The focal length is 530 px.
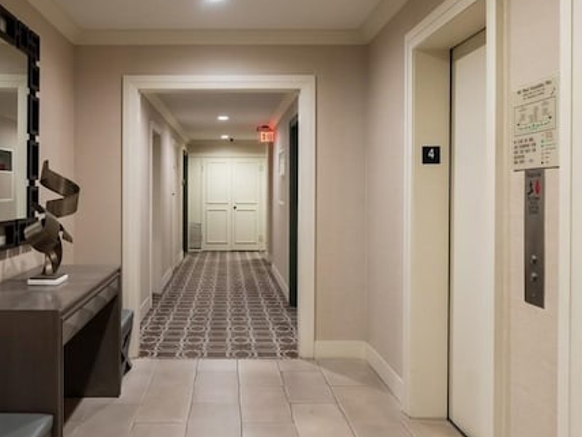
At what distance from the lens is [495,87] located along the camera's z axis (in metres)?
2.12

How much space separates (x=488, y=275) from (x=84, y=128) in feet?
10.1

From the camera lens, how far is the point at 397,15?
3443 millimetres

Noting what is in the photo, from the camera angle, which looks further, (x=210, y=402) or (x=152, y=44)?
(x=152, y=44)

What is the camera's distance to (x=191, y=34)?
3941mm

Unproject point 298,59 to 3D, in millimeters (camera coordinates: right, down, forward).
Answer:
(48, -1208, 4098)

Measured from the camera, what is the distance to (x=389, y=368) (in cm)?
354

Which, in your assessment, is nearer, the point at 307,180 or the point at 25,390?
the point at 25,390

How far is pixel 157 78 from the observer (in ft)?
13.0

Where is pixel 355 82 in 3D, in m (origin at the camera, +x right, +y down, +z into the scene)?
(0.48, -1.04, 4.15)

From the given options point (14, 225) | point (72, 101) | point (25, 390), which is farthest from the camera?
point (72, 101)

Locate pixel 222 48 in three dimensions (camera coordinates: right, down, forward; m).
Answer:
(-0.53, -1.29, 4.03)

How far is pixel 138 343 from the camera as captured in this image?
4.08 meters

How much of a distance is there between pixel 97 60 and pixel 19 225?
5.73 feet

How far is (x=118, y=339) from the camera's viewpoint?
318cm

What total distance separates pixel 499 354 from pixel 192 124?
7410 millimetres

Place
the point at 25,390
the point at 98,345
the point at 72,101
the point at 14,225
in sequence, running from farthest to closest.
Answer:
the point at 72,101
the point at 98,345
the point at 14,225
the point at 25,390

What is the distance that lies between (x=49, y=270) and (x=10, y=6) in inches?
57.2

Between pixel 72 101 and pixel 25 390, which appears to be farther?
pixel 72 101

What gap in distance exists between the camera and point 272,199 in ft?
30.6

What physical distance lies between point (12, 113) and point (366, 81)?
8.38ft

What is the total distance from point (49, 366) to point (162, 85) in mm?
2583

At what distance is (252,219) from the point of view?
11.7m
